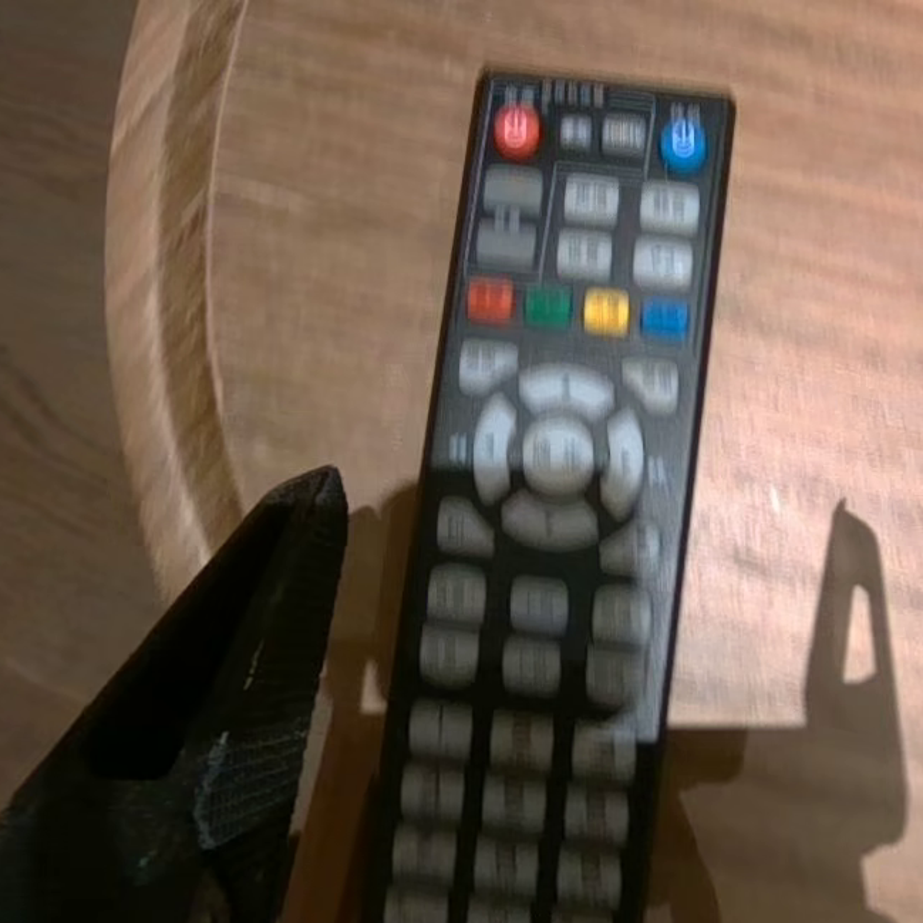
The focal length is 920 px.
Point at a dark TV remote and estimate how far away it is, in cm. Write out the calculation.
Position in the image: (514, 812)
Edges: (414, 544), (680, 576)
Size in the image = √((680 - 414)² + (576 - 544)²) = 268 px
Actual size ≈ 4.8 cm
Depth = focal length × actual size / size in the image = 920 × 4.8 / 268 = 16.5 cm
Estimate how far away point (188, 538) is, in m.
0.183
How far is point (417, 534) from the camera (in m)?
0.167
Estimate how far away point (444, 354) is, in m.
0.171
